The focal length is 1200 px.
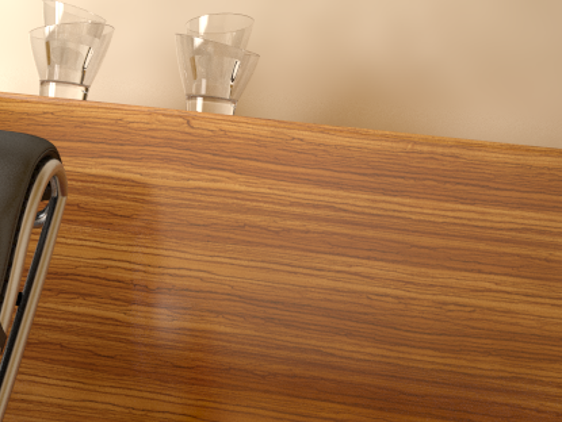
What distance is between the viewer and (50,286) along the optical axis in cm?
195

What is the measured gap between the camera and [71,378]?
6.38ft

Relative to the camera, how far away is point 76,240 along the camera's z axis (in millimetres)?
1950

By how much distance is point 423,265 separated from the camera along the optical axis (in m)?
1.93

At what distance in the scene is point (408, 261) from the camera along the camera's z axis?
1934 millimetres

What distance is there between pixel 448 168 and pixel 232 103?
396 mm

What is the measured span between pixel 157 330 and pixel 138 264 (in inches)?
4.3

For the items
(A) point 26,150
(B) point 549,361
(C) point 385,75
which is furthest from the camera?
(C) point 385,75

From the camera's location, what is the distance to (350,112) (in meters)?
2.39

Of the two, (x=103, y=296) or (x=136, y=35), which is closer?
(x=103, y=296)

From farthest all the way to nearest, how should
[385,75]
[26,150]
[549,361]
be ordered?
[385,75], [549,361], [26,150]

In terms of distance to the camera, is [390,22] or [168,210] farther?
[390,22]

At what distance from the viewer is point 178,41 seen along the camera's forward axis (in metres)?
2.09

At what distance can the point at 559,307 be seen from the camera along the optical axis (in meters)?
1.93

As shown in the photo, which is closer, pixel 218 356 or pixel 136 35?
pixel 218 356

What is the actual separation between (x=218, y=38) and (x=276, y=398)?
1.99 feet

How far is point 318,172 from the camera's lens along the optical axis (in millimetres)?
1943

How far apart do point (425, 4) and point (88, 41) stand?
0.71 meters

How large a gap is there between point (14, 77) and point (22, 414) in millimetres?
767

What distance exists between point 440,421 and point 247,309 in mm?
332

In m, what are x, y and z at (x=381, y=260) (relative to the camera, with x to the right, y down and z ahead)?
(0.15, 0.07, 1.93)

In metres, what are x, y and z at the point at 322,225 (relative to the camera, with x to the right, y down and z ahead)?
(0.06, 0.02, 1.94)

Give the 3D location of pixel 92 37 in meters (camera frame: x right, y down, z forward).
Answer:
(-0.33, -0.30, 2.08)
